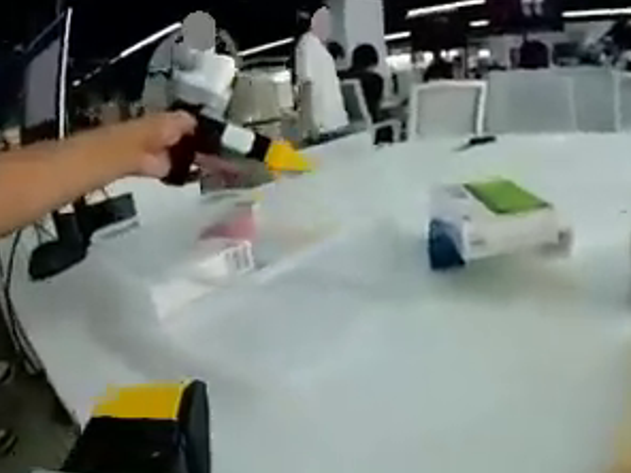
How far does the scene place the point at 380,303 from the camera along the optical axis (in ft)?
1.13

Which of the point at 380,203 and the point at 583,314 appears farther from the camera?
the point at 380,203

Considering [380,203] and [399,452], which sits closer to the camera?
[399,452]

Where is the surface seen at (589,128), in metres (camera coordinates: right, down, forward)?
(0.883, -0.346, 1.247)

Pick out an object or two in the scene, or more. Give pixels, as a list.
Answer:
- clear tray (201, 275)

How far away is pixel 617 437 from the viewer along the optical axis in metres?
0.16

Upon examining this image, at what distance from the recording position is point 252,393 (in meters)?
0.26

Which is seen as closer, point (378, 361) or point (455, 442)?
point (455, 442)

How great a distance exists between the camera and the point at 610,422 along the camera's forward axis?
168 millimetres

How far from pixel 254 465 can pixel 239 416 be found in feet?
0.14

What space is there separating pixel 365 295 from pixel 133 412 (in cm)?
28.1

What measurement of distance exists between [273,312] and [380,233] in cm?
19.4

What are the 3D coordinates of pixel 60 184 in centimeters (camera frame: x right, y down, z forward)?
(-27.3, -4.5, 42.1)

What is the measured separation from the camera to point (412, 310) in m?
0.32

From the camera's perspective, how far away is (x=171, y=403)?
3.94 inches

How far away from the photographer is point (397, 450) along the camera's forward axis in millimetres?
196

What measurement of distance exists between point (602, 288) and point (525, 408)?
0.14 m

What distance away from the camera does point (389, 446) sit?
0.20 meters
